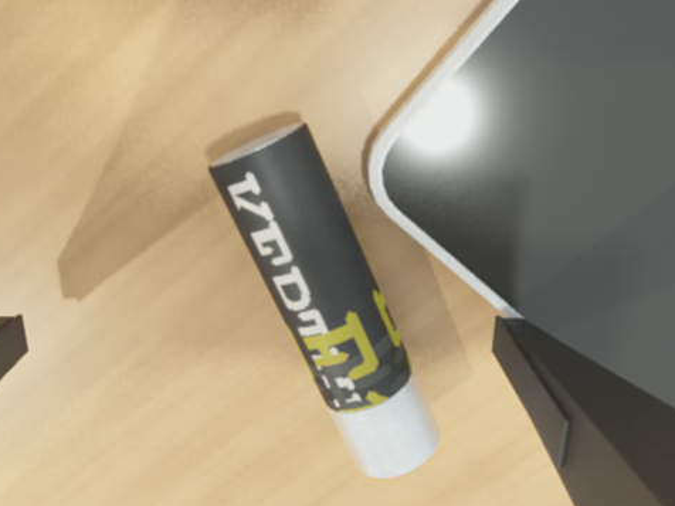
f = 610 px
The battery at [328, 298] and the phone at [653, 160]: distance (centimetres)? Round it. Digits only.
6
How far is the spot at [151, 448] from the spot at [94, 218] (centimetres)? Round it. Digits only.
5
Which is nearer to us in this shot, the spot at [369, 209] or the spot at [102, 492]?
spot at [369, 209]
Let me know the depth of the spot at [151, 448]. Answer in centimetres. Round it. Digits only.
13
Tell me the distance from the camera to the spot at [119, 347]. Answer in centimetres. Round it. Digits only.
12
Checking: how far is the phone at [653, 160] from my camera right now (centimetres)? Round it. Digits only.
10
